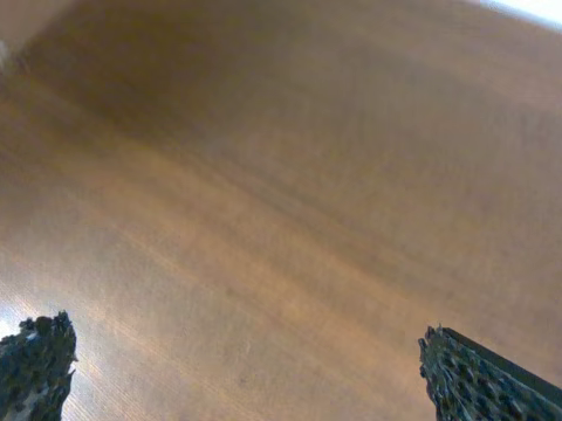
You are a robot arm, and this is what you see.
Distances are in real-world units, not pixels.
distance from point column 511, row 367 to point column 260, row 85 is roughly 0.441 m
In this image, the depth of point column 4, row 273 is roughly 0.376 m.
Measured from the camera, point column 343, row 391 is 0.337 m away.
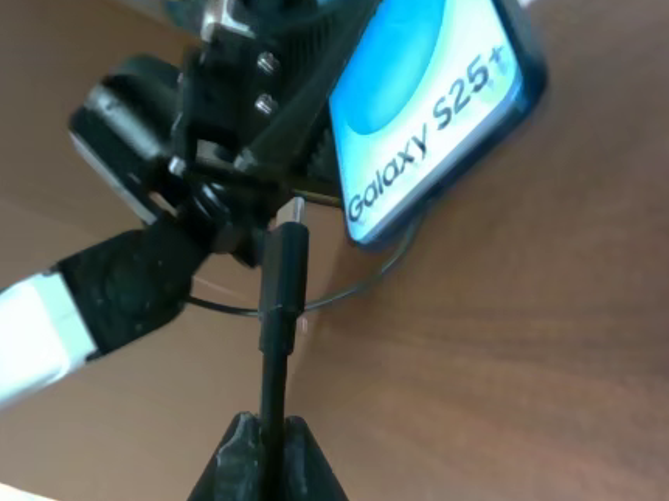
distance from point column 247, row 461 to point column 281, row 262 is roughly 0.044 m
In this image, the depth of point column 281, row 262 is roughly 0.105 m.
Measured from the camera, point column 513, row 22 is 0.115 m away.
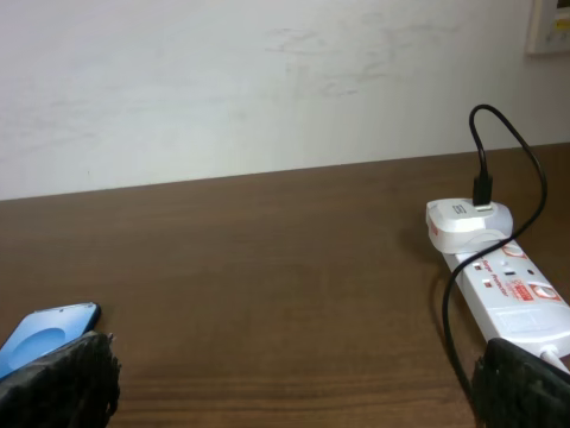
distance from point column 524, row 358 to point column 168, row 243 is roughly 0.448 m
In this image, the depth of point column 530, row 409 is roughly 0.074 m.
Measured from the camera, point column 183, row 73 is 0.563 m away.
